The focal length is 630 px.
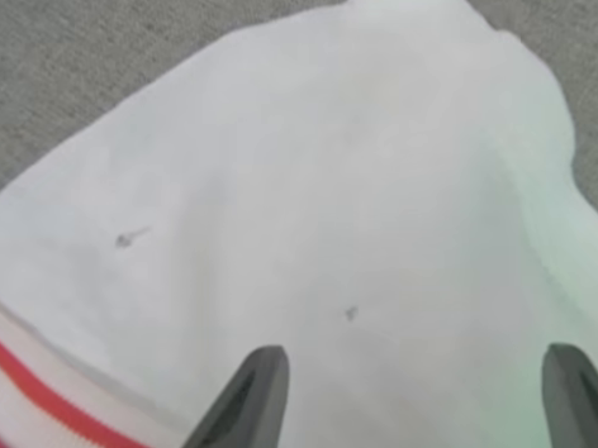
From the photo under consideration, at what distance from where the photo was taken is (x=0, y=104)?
16.4 cm

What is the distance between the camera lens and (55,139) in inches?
6.26

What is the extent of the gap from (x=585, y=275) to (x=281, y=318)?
7.1 cm

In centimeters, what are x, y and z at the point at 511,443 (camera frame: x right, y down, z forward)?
(4.5, 4.7, 12.8)

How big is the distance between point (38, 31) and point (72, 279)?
0.066 meters

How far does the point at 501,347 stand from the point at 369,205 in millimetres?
44

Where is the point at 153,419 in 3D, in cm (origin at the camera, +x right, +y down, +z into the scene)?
(-3.0, 4.1, 13.4)

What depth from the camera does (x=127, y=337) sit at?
0.141 m

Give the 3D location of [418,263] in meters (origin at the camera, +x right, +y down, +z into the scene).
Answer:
(0.027, 0.009, 0.142)

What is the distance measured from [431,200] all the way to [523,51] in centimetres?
4.7

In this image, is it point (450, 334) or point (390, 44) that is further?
point (390, 44)

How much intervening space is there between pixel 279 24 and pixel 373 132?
1.52 inches

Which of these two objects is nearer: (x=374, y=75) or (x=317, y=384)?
(x=317, y=384)

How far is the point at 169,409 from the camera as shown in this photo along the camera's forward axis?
0.444 ft

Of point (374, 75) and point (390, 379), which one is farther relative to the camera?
point (374, 75)

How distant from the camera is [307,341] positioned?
139 millimetres

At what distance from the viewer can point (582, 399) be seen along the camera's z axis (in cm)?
8.4

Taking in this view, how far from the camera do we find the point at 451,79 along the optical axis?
0.155 meters

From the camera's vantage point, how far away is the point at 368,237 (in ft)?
0.473

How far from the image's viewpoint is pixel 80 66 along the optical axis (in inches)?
6.50
